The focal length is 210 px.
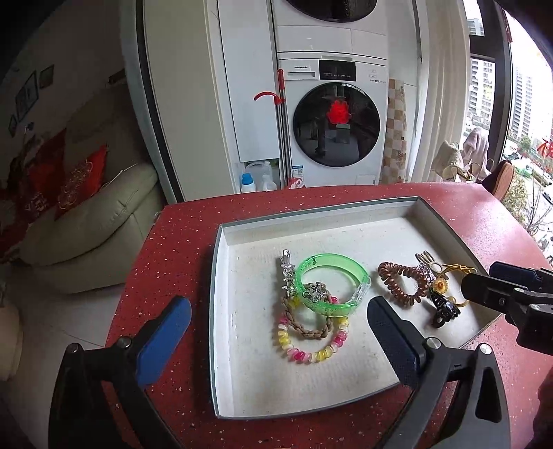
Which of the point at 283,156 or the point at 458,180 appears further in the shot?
the point at 283,156

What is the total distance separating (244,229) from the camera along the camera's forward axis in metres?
0.264

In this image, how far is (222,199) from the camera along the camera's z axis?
0.373 m

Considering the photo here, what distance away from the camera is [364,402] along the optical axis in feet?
0.408

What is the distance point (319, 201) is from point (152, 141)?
0.827 metres

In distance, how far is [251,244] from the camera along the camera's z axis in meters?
0.274

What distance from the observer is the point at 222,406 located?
4.47 inches

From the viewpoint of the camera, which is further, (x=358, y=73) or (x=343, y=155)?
(x=343, y=155)

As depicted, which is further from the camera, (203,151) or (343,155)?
(343,155)

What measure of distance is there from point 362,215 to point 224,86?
0.984 metres

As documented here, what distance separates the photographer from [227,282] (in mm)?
231

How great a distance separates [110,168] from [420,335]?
1.385 metres

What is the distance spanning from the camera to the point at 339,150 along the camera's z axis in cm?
111.0

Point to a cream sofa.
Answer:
(86, 221)

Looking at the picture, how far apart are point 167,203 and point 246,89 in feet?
2.430

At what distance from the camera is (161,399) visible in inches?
5.20

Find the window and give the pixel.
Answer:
(518,104)

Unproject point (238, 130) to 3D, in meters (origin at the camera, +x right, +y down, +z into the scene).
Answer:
(-0.217, -0.576, 1.051)

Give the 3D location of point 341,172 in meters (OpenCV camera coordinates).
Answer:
(0.378, -0.384, 1.204)
